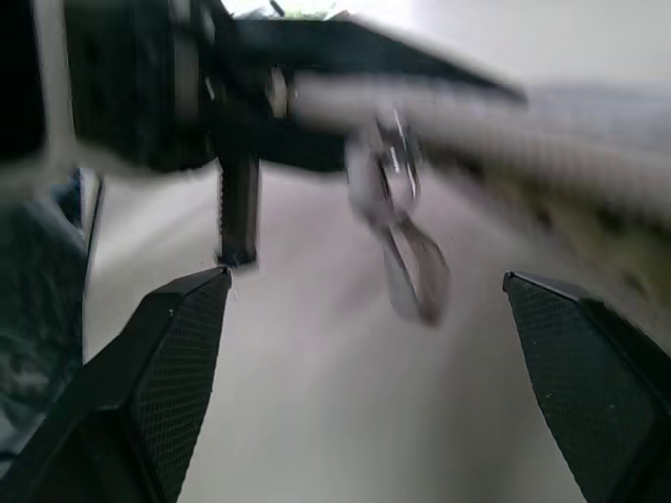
What's the depth of point column 204, row 83 in this frame?
The camera depth at point column 204, row 83 is 0.114 meters.

Find out if point column 376, row 42 is farther than 0.2 meters from the camera
Answer yes or no.
no

Which is nearer to the camera, would you say: point column 34, row 150 or point column 601, row 351?
Looking at point column 34, row 150 and point column 601, row 351, the camera sits closer to point column 601, row 351.

i need the depth for point column 71, row 80
The z-distance from the camera to point column 71, row 80 is 0.099 meters.

